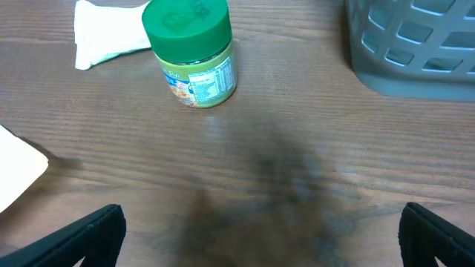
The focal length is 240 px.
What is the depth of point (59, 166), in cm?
21.4
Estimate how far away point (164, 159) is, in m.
0.21
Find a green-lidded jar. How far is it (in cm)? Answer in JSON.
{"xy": [187, 24], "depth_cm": 17.5}
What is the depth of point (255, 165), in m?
0.20
